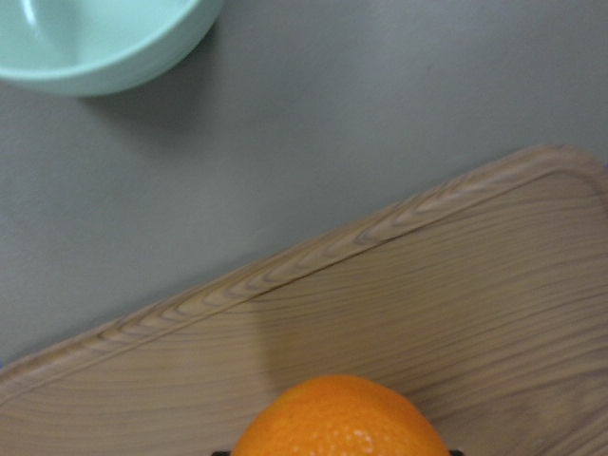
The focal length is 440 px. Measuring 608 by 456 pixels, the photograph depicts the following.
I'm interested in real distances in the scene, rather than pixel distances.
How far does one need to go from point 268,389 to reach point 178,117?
132 millimetres

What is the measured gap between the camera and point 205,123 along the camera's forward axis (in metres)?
0.211

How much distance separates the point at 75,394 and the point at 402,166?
17.4 cm

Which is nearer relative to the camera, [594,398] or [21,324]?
[594,398]

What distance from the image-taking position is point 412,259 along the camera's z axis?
0.618ft

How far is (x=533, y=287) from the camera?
0.607ft

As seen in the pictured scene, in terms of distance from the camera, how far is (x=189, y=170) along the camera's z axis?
0.685 feet

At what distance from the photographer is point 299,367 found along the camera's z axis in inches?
7.29

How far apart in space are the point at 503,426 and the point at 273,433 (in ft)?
0.340

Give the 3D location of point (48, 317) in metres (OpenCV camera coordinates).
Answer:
(-0.117, 0.040, 0.202)

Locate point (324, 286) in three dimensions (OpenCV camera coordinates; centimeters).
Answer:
(0.8, 2.4, 18.8)

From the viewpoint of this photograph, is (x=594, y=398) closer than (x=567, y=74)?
Yes

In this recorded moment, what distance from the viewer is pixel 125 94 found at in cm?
21.5

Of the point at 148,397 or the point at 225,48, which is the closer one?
the point at 148,397

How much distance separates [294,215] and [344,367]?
7.0cm

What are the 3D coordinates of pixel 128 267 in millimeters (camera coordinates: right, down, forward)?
(-81, 17, 204)

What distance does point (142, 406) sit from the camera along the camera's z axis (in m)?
0.185

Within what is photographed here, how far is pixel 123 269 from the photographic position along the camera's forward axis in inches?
8.01

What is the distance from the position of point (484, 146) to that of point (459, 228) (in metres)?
0.044

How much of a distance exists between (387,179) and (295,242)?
0.051 metres

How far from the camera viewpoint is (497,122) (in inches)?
8.06
